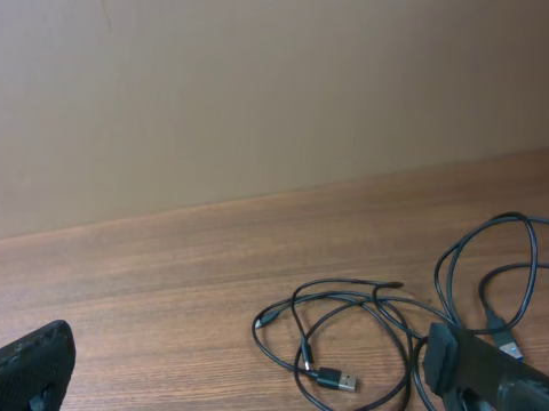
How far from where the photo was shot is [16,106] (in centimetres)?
56.7

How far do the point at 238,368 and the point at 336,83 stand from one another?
420 mm

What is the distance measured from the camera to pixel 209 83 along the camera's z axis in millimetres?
555

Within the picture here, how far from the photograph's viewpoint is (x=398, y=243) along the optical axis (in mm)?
441

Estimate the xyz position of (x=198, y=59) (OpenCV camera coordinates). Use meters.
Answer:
(-0.112, -0.214, 0.538)

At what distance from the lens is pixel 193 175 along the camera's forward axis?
24.59 inches

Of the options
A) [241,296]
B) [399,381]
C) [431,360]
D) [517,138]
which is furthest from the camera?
[517,138]

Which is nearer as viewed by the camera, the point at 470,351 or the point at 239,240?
the point at 470,351

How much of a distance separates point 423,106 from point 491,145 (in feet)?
0.440

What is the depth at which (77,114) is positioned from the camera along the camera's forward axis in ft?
1.885

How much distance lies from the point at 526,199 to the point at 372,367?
0.330m

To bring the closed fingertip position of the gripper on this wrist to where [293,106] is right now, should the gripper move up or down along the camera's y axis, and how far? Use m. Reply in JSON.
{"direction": "up", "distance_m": 0.187}

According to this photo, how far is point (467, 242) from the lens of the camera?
41.8 cm

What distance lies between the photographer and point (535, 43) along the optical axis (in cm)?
53.6

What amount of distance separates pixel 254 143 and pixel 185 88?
0.444ft

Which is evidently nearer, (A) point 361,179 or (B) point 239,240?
(B) point 239,240

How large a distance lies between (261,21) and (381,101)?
0.213 meters

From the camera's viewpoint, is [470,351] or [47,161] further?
[47,161]

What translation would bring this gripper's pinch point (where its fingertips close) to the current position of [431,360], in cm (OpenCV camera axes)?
(4.6, 0.6, 0.4)

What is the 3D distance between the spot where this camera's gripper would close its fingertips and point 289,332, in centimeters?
26.3

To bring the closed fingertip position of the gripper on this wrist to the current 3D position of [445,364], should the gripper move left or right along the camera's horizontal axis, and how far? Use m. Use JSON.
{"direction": "right", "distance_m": 0.046}

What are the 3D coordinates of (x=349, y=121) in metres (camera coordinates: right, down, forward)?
(0.116, -0.131, 0.585)

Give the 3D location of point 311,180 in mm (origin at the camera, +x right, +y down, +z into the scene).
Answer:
(62, -41, 631)

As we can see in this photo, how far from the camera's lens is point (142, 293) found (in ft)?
1.440

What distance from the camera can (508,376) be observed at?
2.77 inches

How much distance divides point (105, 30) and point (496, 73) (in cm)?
57.2

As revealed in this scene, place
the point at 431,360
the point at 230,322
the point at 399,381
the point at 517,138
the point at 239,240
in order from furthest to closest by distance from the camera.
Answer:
1. the point at 517,138
2. the point at 239,240
3. the point at 230,322
4. the point at 399,381
5. the point at 431,360
